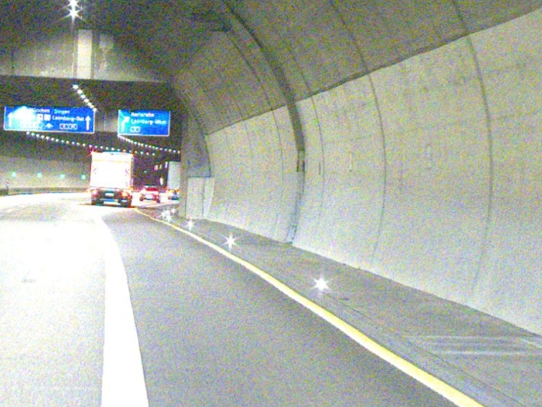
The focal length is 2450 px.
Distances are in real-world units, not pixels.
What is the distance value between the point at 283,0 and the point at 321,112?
5.02 meters

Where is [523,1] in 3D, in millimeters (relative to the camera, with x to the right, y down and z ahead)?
(2482, -1979, 24351)

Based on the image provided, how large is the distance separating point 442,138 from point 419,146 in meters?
2.60

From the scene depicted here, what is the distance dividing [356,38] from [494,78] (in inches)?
468

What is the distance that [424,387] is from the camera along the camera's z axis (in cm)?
1698

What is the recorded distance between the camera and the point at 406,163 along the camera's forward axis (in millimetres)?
37227

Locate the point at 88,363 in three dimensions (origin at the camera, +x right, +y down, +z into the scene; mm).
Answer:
(-1394, 1217, 18734)

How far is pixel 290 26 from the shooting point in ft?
159

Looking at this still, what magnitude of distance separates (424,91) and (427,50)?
5.48 feet

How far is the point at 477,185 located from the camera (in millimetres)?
29603

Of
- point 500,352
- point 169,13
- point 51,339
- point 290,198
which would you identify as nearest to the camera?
point 500,352

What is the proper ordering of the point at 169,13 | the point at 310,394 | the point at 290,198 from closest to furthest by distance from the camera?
the point at 310,394 < the point at 290,198 < the point at 169,13

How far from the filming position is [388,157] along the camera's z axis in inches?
1555

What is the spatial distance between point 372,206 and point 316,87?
30.5 feet

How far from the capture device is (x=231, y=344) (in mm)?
20770

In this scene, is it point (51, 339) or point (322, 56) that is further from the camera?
point (322, 56)

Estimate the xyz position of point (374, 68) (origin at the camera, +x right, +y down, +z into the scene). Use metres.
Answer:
(1.65, -2.12, 38.95)

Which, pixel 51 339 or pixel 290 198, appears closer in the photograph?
pixel 51 339

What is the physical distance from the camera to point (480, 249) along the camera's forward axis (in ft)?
94.6

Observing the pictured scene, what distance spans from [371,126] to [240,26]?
687 inches

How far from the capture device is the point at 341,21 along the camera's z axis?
4003 cm

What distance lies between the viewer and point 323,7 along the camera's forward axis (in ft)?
136
